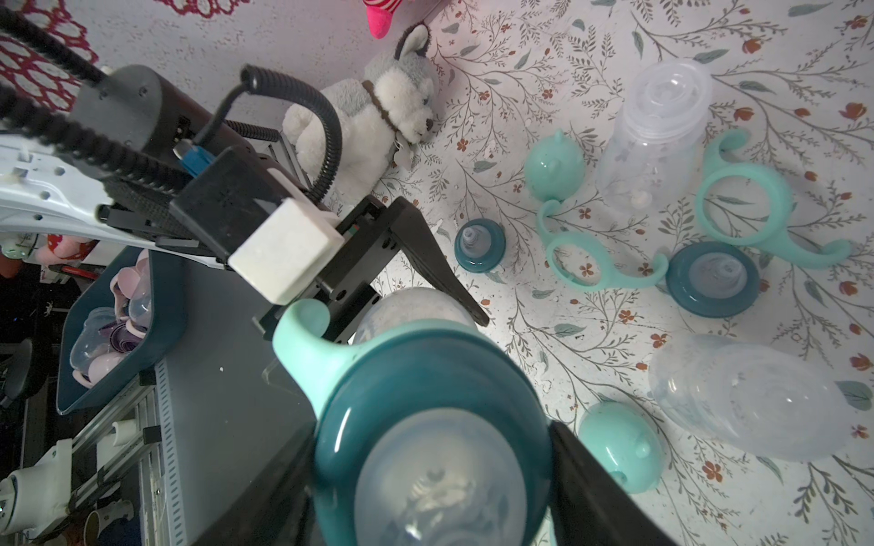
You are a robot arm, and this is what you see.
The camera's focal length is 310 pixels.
What's the camera depth reading for the plush dog seen at (378,108)?
42.7 centimeters.

Could you tell me how far to the left or right the plush dog seen at (378,108) is from the fingers?
Left: 8.0 centimeters.

In the gripper's frame of reference, is the plush dog seen at (378,108) up or down from the jaws' axis, and how much?
Up: 8.2 centimeters.

